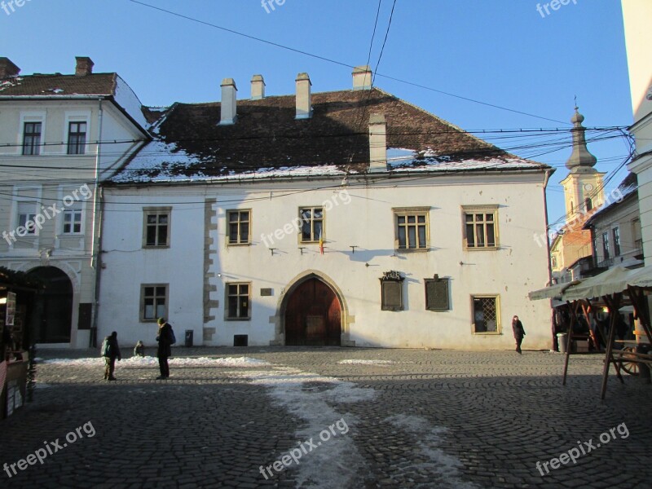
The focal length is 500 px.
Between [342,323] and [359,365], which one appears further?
[342,323]

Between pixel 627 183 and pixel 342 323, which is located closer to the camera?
pixel 342 323

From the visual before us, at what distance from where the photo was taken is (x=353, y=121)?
26.4m

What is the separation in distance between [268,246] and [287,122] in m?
7.94

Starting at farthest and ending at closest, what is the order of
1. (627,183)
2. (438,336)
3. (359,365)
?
(627,183), (438,336), (359,365)

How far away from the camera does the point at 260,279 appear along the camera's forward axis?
22.8 metres

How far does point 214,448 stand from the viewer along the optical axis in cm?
651

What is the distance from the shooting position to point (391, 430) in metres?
7.26

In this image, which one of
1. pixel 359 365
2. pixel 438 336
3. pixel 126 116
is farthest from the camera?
pixel 126 116

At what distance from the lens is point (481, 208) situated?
2225 centimetres

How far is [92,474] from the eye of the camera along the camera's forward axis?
5629 mm

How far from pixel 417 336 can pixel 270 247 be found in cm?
762

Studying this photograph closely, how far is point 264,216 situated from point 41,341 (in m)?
11.5

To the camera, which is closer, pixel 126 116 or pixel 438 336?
pixel 438 336

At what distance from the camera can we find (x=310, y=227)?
22984mm

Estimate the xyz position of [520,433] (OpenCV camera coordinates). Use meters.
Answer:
(2.73, 2.66, 7.07)

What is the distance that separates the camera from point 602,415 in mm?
8188

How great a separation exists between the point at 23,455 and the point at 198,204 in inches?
707

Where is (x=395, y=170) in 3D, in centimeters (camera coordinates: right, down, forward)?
(312, -330, 2252)

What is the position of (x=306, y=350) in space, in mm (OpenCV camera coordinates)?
(-810, 4315, 20406)

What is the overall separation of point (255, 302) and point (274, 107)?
12.0 meters

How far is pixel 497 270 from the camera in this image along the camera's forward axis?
2170cm

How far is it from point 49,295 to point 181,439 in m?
19.2
